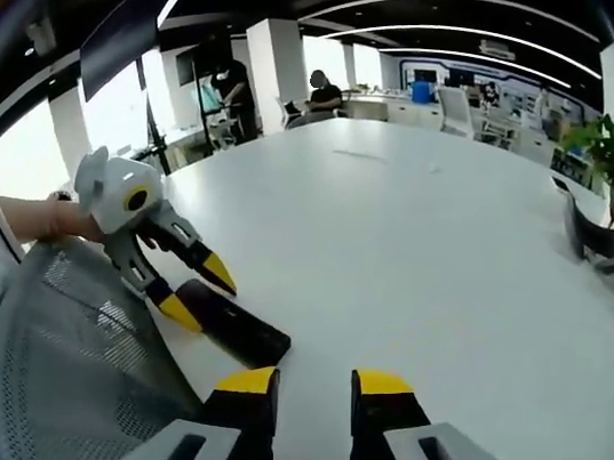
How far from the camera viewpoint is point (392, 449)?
1.54 inches

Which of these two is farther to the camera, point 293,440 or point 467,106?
point 467,106

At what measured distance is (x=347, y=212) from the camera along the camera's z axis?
36.2 cm

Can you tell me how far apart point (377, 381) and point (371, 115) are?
318.5cm

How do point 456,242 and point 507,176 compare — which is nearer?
point 456,242

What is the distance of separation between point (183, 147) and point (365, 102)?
2218 mm

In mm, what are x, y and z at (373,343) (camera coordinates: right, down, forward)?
(56, 95, 183)

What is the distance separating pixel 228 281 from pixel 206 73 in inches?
78.58

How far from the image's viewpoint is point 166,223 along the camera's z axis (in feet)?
0.731

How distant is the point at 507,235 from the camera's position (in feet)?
0.900

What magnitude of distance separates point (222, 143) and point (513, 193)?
7.859 feet

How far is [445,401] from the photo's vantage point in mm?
125

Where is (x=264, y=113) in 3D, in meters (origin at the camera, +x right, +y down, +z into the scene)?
(-0.775, -2.159, 4.026)

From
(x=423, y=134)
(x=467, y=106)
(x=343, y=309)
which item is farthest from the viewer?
(x=467, y=106)

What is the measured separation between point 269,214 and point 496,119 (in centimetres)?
312.2

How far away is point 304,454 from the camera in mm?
110

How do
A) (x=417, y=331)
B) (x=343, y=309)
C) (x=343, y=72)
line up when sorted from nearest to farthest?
(x=417, y=331) → (x=343, y=309) → (x=343, y=72)

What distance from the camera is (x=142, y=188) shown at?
175mm

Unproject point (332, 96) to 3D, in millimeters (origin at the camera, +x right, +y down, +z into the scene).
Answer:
(302, -1680, 2671)

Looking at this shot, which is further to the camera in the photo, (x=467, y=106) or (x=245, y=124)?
(x=245, y=124)

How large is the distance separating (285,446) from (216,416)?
0.108 metres

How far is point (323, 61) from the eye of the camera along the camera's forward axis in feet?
14.226

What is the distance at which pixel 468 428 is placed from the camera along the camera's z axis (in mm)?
100
